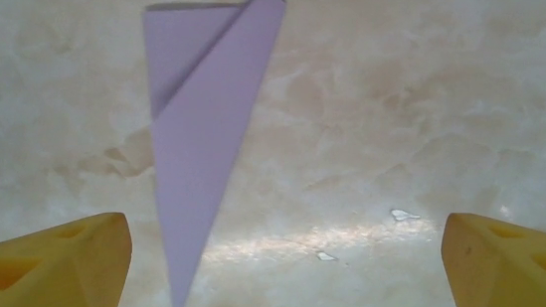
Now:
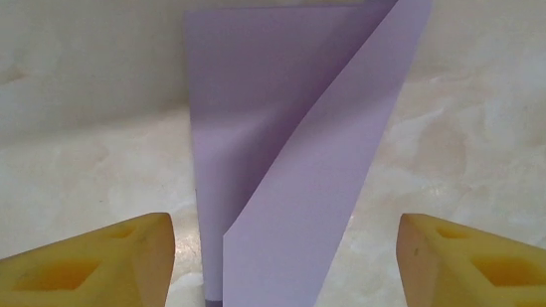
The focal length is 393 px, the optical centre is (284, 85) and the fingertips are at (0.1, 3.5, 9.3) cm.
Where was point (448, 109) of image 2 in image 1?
[306, 71]
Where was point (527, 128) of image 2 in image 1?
[367, 85]
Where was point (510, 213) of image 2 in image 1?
[362, 146]
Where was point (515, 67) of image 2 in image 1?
[352, 43]
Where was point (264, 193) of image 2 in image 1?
[171, 111]
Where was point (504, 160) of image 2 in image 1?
[352, 107]
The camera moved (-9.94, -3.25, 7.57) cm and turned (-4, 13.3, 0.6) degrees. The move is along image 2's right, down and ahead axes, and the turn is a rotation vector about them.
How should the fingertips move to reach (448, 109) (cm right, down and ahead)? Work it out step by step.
Match in image 1: (306, 71)
Lens distortion: small
Without the rotation = (306, 71) rotated by (4, -13.3, -0.6) degrees = (214, 43)
Shift in x = 214 − 448 = -234 px
Pixels from centre = 214 − 284 = -70 px
Depth = (focal length × move right − pixels from centre × move ahead) / shift = (393 × (-9.94) − (-70) × 7.57) / (-234) = (-3906.42 − (-529.9)) / (-234) = -3376.52 / (-234) = 14.4 cm
Right of the camera = (x − centre x) × depth / focal length = (448 − 284) × 14.4 / 393 = 6.0 cm
Down from the camera = (y − centre y) × depth / focal length = (109 − 85) × 14.4 / 393 = 0.9 cm
From the fingertips = (right, down, depth) − fingertips = (6.0, 0.9, 14.4) − (0.1, 3.5, 9.3) = (5.9, -2.6, 5.1) cm
Between the fingers? no
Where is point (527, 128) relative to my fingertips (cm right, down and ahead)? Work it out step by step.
Match in image 1: (367, 85)
Lens distortion: small
Without the rotation = (367, 85) rotated by (4, -13.3, -0.6) degrees = (274, 57)
Shift in x = 274 − 527 = -253 px
Pixels from centre = 274 − 284 = -10 px
Depth = (focal length × move right − pixels from centre × move ahead) / shift = (393 × (-9.94) − (-10) × 7.57) / (-253) = (-3906.42 − (-75.7)) / (-253) = -3830.72 / (-253) = 15.1 cm
Right of the camera ≈ 9.5 cm
Down from the camera ≈ 1.7 cm
From the fingertips = (right, down, depth) − fingertips = (9.5, 1.7, 15.1) − (0.1, 3.5, 9.3) = (9.4, -1.8, 5.8) cm
Between the fingers? no
